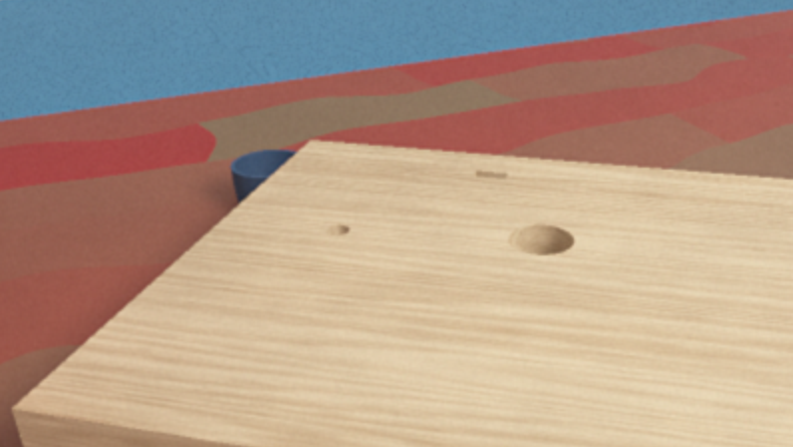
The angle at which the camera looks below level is 26°.
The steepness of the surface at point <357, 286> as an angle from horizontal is 0°.
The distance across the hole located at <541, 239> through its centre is 2 cm.
